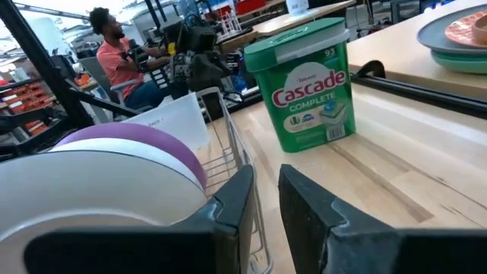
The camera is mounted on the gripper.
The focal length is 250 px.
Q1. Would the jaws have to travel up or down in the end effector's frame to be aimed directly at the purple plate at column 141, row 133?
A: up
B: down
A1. B: down

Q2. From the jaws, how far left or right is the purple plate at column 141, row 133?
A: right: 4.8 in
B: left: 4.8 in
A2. B: left: 4.8 in

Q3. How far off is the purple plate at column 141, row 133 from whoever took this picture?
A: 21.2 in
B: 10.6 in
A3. B: 10.6 in

